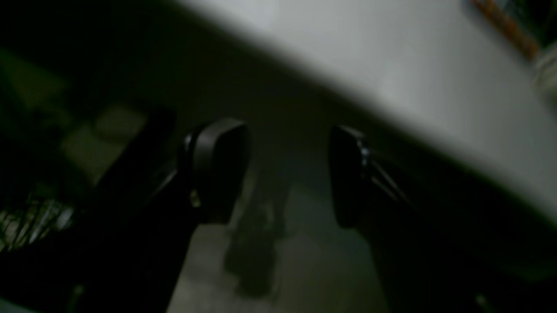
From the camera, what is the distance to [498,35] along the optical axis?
517 mm

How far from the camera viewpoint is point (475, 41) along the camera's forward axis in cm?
44.3
